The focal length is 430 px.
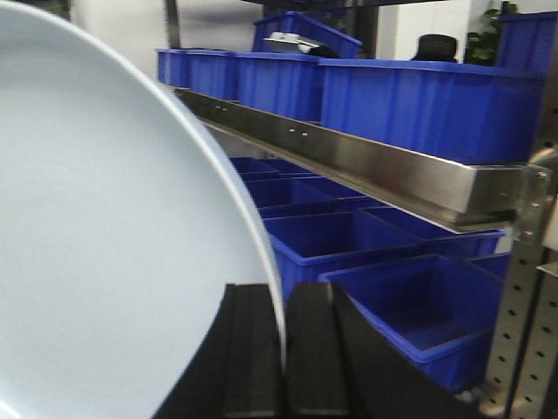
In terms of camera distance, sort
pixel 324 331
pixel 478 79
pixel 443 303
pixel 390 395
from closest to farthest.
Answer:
pixel 390 395 < pixel 324 331 < pixel 478 79 < pixel 443 303

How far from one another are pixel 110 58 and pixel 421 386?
4.25 inches

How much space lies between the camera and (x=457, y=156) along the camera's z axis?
2.566 ft

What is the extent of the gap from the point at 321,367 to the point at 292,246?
1.580 m

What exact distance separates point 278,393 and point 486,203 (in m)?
0.708

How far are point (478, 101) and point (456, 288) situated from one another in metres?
0.754

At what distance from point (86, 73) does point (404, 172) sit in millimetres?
692

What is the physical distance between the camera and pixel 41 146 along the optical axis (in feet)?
0.486

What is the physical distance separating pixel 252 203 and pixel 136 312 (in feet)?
0.191

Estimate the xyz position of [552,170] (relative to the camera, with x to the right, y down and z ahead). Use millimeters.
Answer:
(434, -40, 690)

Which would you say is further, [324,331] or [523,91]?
[523,91]

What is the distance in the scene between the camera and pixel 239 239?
13.0 centimetres

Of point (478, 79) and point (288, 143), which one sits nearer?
point (478, 79)

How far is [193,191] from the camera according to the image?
134mm

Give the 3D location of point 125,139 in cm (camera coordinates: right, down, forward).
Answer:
(-4.9, -1.8, 13.8)

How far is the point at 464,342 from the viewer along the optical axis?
1002mm

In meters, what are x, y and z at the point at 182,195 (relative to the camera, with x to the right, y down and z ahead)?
(-0.030, 0.000, 0.136)

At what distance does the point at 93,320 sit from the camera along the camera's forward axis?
0.506 feet

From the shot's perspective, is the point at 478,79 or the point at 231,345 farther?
the point at 478,79

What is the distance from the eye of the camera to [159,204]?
140 mm

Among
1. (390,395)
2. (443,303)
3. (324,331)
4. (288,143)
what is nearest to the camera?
(390,395)

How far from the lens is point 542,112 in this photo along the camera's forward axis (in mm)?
691

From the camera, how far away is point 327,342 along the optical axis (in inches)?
3.53
